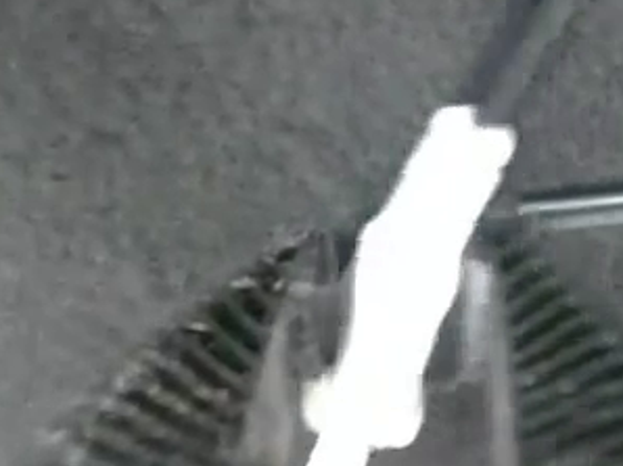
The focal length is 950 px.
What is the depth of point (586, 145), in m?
0.118
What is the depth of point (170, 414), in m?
0.094
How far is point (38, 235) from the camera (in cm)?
13.4
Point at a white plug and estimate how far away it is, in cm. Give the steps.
Pixel: (364, 406)
Edges: (351, 287), (441, 319)
Size in pixels = sqrt((441 - 351)^2 + (319 - 287)^2) = 96 px
True size: about 1.2 cm
Distance = focal length * true size / size in pixels = 950 * 1.2 / 96 = 11.9 cm
